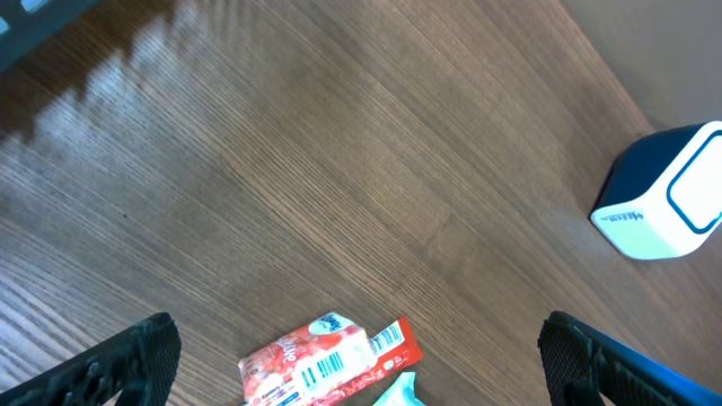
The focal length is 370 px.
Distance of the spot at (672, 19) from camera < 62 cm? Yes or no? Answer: Yes.
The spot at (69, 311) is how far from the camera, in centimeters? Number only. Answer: 20.5
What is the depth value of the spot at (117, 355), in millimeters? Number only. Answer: 72
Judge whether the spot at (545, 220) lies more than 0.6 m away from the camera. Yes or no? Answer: No.
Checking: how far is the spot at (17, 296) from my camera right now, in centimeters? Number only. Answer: 19.6
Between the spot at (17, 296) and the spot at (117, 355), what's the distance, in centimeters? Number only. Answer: 18.7
